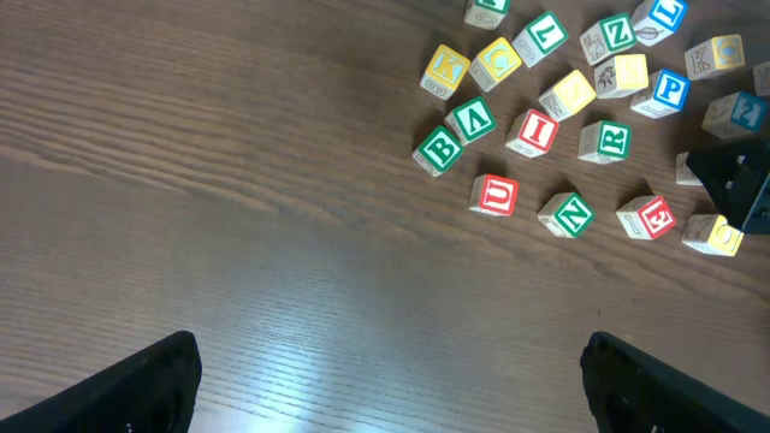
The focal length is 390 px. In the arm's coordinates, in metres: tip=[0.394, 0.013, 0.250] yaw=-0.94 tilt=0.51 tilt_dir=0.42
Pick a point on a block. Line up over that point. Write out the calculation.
Block: at (570, 95)
Going straight down, the gripper lands at: (353, 265)
Offset right in the picture ≈ 0.186 m
Offset up in the picture ≈ 0.151 m
Picture right, in the arm's axes = (cos(yaw), sin(yaw)) = (cos(-0.94), sin(-0.94)) = (0.590, -0.808)
Picture up, in the arm's axes = (-sin(yaw), cos(yaw)) = (0.808, 0.590)
Move = offset right × picture right + offset up × picture up = 0.186 × (0.590, -0.808) + 0.151 × (0.808, 0.590) = (0.232, -0.061) m
New position = tip + move = (0.394, 0.013) + (0.232, -0.061) = (0.626, -0.048) m
Length of the move = √(0.232² + (-0.061)²) = 0.240 m
Lined up before the move (within 0.02 m)? 0.240 ≥ 0.02, so no
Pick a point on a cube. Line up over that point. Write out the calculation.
Cube: at (542, 37)
Going straight down, the gripper lands at: (353, 265)
Offset right in the picture ≈ 0.159 m
Offset up in the picture ≈ 0.201 m
Picture right, in the arm's axes = (cos(yaw), sin(yaw)) = (cos(-0.94), sin(-0.94)) = (0.590, -0.808)
Picture up, in the arm's axes = (-sin(yaw), cos(yaw)) = (0.808, 0.590)
Move = offset right × picture right + offset up × picture up = 0.159 × (0.590, -0.808) + 0.201 × (0.808, 0.590) = (0.256, -0.010) m
New position = tip + move = (0.394, 0.013) + (0.256, -0.010) = (0.650, 0.003) m
Length of the move = √(0.256² + (-0.010)²) = 0.256 m
Lined up before the move (within 0.02 m)? 0.256 ≥ 0.02, so no
